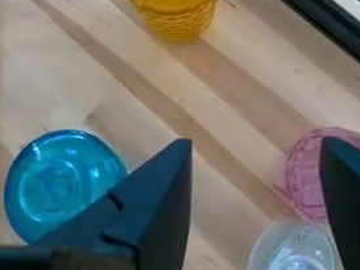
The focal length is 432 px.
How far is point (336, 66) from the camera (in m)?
0.352
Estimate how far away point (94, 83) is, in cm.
34.5
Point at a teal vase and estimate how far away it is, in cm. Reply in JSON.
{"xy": [58, 188], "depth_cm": 23.5}
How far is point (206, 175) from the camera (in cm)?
32.9
